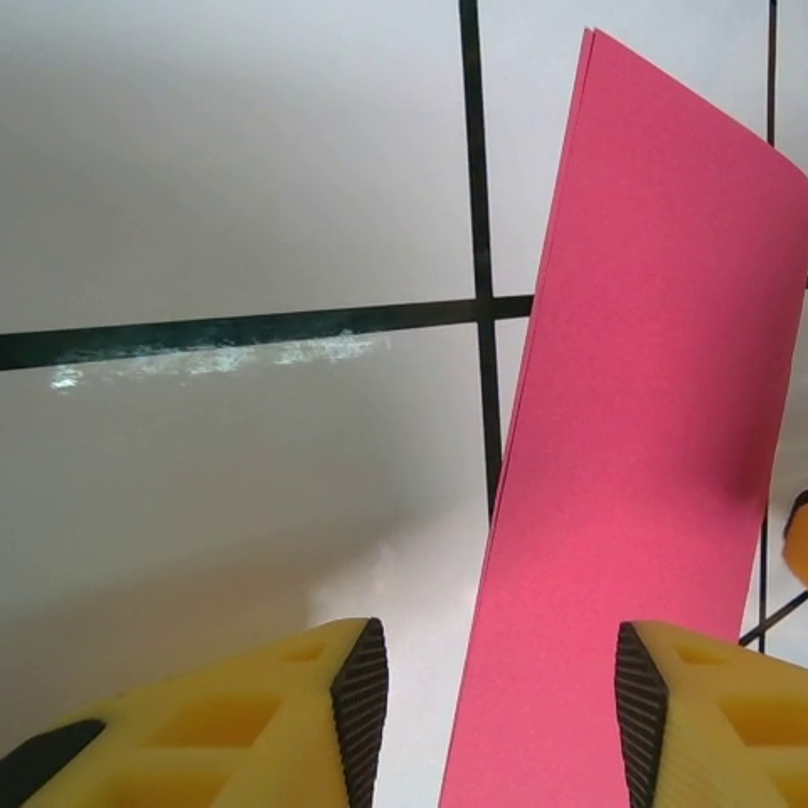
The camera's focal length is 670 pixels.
Measured at the fingertips, my distance to the pink paper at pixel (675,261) is 96 millimeters.
